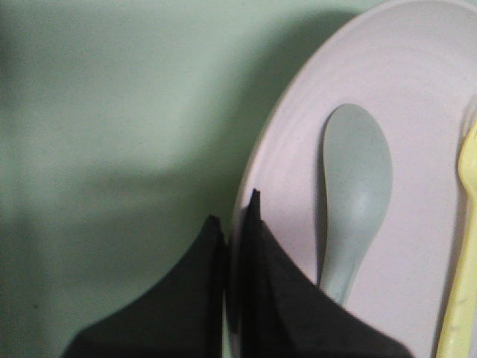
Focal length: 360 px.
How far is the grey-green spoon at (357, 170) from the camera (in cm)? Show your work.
Physical size ≈ 8.1 cm
Endpoints: (355, 275), (359, 106)
Size in pixels = √((359 - 355)² + (275 - 106)²) = 169 px
Depth = focal length × physical size / size in pixels = 360 × 8.1 / 169 = 17.3 cm
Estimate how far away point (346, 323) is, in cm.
6.7
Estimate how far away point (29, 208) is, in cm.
12.1
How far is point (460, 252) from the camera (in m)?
0.221
